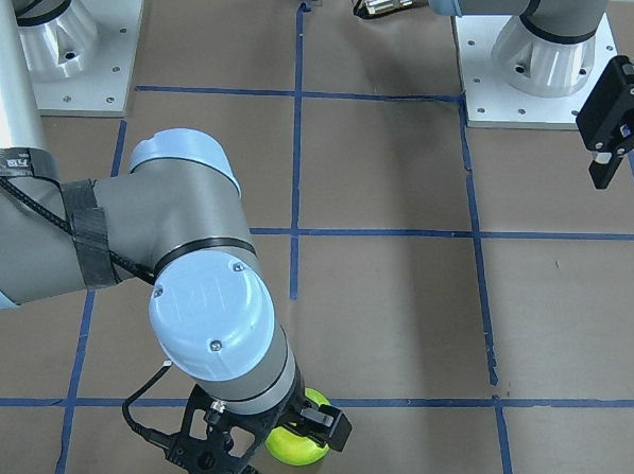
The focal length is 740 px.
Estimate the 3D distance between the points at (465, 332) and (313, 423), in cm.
30.7
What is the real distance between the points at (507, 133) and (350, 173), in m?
0.24
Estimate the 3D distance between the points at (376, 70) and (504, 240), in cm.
34.3
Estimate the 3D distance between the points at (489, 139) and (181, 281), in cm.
70.1
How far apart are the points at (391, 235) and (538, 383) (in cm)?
27.0
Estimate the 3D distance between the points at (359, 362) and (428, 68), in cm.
50.8
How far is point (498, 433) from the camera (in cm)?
84.6
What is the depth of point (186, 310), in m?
0.47
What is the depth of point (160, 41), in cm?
114.0
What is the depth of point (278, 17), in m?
1.16
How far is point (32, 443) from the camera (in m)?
0.81
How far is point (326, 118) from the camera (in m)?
1.07
